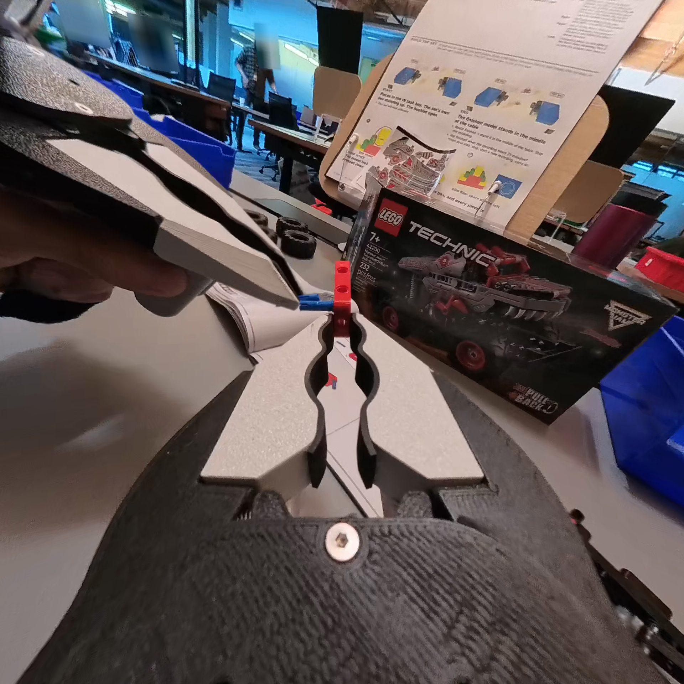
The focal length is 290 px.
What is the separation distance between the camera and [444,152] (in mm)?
394

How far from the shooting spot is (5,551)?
0.386ft

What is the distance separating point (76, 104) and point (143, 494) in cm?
15.1

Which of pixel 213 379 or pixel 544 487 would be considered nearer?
pixel 544 487

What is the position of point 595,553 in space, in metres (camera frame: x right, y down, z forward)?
(0.148, 0.124, 0.168)

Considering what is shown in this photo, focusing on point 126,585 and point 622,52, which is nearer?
point 126,585

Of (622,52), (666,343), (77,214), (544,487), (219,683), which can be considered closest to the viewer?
(219,683)

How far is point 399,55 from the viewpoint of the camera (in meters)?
0.44

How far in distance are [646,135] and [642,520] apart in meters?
1.49

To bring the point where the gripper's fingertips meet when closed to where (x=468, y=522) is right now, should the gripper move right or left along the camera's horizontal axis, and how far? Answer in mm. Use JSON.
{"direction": "right", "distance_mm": 25}

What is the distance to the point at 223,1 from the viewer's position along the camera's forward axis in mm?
4862

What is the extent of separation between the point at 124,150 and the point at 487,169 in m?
0.41

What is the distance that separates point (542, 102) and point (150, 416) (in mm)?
540

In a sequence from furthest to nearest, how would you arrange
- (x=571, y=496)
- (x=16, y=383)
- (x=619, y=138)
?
(x=619, y=138)
(x=571, y=496)
(x=16, y=383)

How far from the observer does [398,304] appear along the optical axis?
13.01 inches

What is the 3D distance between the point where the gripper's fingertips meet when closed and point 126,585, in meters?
0.12

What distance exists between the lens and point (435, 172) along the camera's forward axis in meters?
0.39

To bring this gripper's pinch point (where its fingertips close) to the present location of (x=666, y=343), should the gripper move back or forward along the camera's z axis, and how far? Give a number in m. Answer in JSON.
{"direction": "forward", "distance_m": 0.140}

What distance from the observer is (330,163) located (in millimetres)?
468

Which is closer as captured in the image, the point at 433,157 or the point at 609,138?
the point at 433,157

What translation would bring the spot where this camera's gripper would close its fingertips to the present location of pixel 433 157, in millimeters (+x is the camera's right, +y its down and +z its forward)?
(129, -246, 252)

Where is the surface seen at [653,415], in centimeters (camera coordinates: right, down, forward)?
(28.0, 6.6, 25.8)

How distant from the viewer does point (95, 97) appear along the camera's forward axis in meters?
0.13

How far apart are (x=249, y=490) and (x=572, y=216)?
1752mm

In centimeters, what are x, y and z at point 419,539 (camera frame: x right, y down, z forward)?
(1.4, 3.4, 5.0)

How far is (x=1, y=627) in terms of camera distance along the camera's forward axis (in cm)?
10.3

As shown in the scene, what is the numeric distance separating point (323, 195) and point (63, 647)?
2557 millimetres
